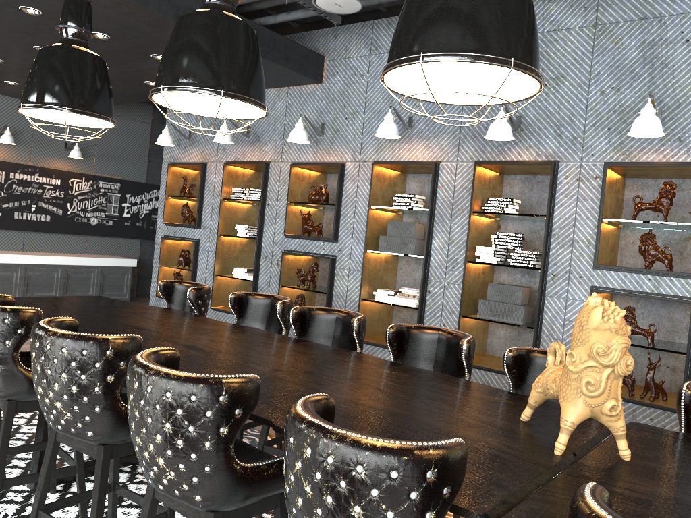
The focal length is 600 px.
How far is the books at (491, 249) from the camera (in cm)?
537.7
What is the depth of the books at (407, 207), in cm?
596.1
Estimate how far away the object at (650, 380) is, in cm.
453.9
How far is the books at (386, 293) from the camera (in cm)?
607.8
